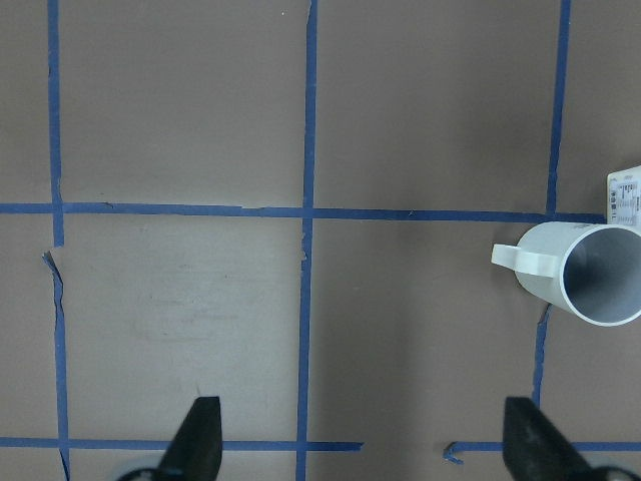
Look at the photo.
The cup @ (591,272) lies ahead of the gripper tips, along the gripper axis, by 11 in.
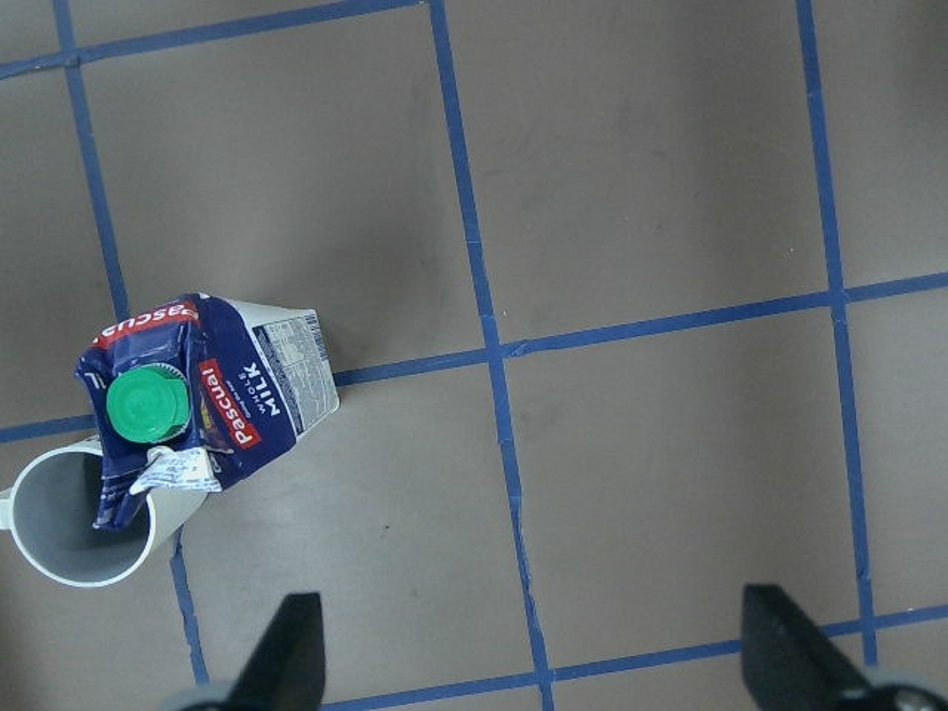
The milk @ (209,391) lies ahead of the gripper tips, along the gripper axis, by 6 in.
